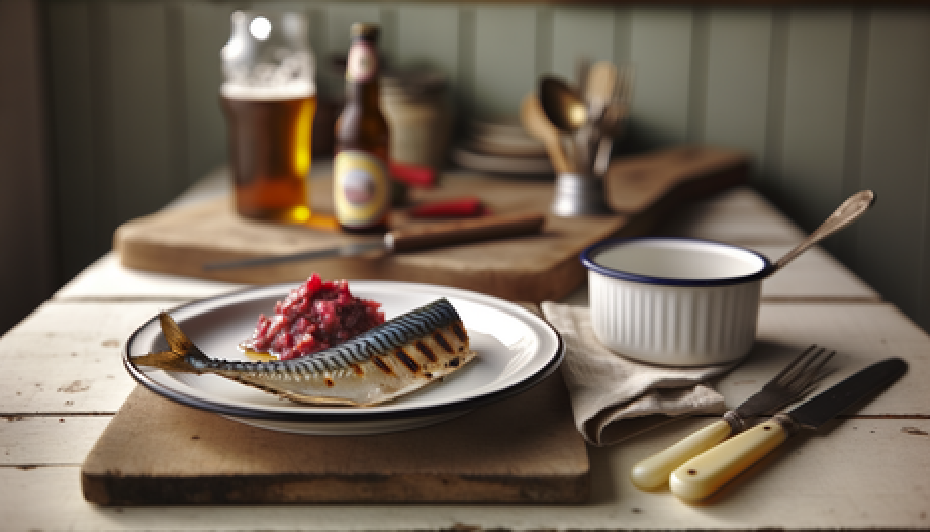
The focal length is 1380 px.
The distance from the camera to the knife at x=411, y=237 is 46.2 in.
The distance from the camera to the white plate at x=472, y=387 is 34.0 in.
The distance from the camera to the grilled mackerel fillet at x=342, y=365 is 32.4 in.
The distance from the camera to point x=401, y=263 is 45.5 in.
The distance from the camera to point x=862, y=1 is 65.4 in.
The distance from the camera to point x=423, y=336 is 33.8 in.
